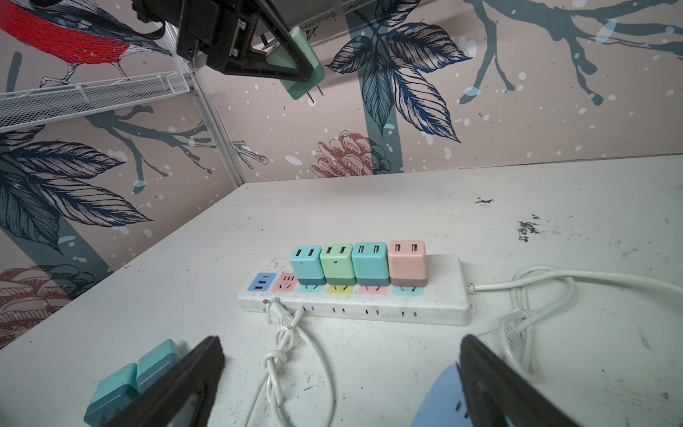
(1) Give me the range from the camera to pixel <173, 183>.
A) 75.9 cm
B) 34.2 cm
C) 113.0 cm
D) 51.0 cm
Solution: A
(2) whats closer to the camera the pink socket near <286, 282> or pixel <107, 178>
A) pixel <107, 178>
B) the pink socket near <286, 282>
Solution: B
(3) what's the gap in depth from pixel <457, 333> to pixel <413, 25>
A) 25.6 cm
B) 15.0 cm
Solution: A
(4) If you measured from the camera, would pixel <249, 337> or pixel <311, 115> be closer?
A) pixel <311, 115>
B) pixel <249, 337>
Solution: B
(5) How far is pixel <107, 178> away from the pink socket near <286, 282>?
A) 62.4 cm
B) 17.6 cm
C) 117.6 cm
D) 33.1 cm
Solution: A
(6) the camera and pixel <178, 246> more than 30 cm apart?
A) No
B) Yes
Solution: B
